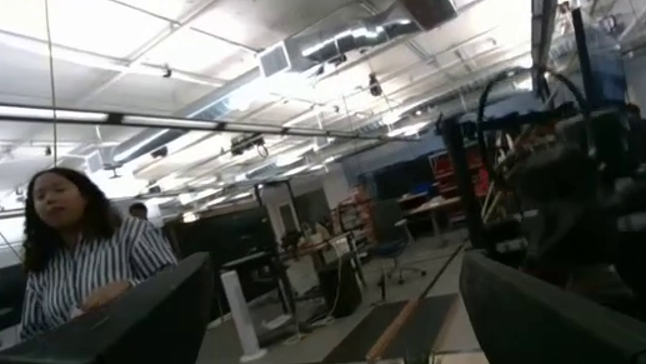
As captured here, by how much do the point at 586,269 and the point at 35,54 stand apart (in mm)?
3637

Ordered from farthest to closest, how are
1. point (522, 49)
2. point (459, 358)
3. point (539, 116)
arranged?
point (522, 49) > point (539, 116) > point (459, 358)

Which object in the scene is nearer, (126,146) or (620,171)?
(620,171)

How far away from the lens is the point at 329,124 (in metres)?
5.34

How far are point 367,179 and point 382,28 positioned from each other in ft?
6.68

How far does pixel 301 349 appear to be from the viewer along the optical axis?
355.2 centimetres

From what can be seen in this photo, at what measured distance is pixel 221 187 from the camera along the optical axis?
16.869 feet

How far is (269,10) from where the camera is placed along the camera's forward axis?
340.8cm

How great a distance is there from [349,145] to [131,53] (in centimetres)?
283.9

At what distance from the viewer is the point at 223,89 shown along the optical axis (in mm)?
4194

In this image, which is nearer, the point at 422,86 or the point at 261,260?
the point at 261,260

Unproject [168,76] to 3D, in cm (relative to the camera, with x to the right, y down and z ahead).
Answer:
(-149.2, -100.5, 384.6)

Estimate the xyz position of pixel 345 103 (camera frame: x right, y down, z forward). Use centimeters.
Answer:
(28.5, -102.7, 539.1)

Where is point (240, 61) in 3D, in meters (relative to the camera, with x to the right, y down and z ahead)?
(-0.824, -1.186, 4.025)

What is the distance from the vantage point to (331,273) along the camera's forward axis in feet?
14.37

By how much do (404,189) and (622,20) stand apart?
284.9 centimetres

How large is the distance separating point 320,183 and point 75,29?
3.11 m

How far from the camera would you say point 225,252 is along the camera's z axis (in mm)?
4204

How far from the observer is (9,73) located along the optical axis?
9.864 ft

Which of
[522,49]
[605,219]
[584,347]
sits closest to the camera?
[584,347]

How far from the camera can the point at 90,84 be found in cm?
353.3

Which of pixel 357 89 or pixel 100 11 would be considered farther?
pixel 357 89

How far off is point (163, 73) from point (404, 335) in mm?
3159
